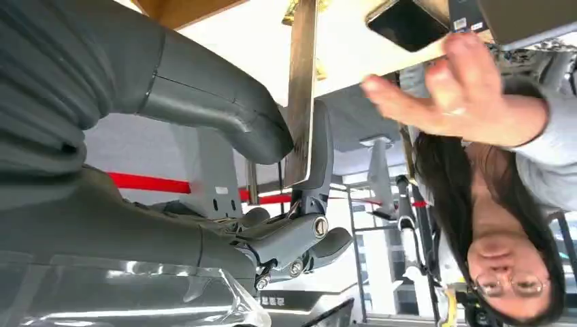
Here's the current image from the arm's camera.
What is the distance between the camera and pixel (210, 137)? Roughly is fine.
4 feet.

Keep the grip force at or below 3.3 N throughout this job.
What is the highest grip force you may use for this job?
The highest grip force I may use is 3.3 N.

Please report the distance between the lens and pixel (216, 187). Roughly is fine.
4 feet.

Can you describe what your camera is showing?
An upside-down view shows grey robot fingers by a thin brown strip at a light tabletop, with a long-haired person reaching a hand out nearby.

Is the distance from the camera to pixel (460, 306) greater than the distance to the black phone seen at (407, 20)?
Yep.

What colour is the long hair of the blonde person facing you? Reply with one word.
Dark

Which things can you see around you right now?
Robot fingers, thin brown strip, table, phone, person, red straps

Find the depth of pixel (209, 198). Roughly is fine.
4 feet.

